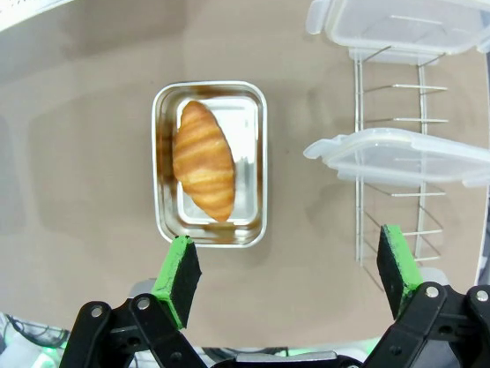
If the robot clears objects from right to left in the image, which does it pick first, the lid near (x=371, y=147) or the golden croissant?
the lid
If someone who confuses left with right were asked to point at the object on the left here, which would they point at, the golden croissant or the lid?
the lid
